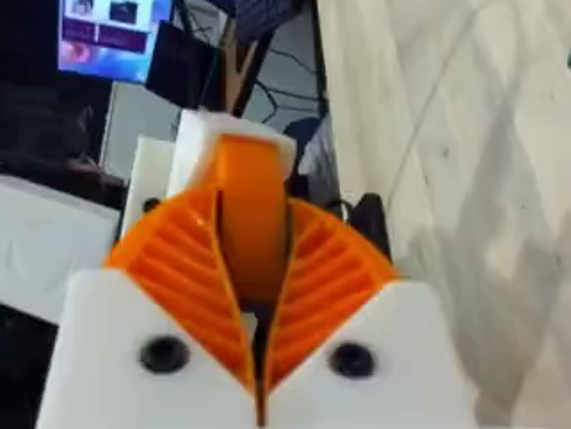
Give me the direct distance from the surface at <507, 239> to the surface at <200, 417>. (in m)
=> 0.256 metres
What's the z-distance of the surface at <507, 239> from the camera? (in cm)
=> 34.6 centimetres
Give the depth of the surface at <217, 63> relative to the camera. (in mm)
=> 2261 millimetres
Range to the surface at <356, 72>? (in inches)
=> 23.6 inches
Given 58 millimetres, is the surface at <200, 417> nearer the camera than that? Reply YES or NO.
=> NO
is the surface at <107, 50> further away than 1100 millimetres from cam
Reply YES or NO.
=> YES
